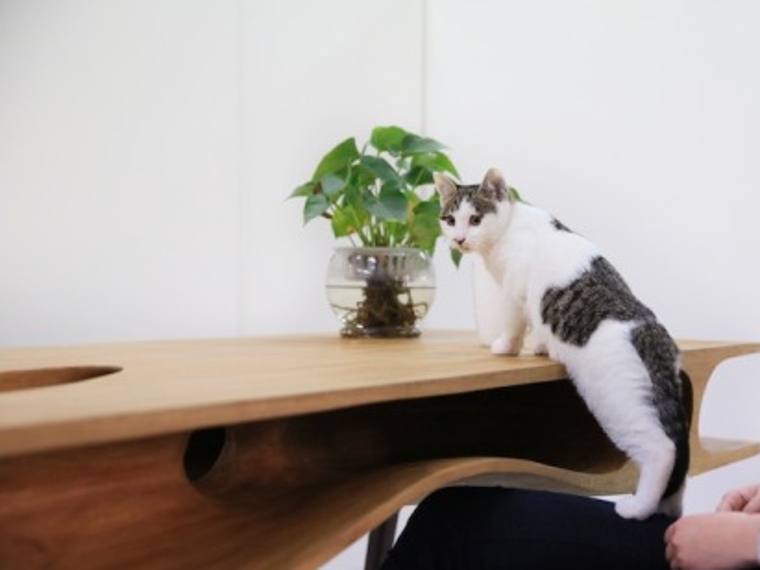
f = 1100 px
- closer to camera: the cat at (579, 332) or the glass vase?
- the cat
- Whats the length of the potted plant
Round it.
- 1 foot
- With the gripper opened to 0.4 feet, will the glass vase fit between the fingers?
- no
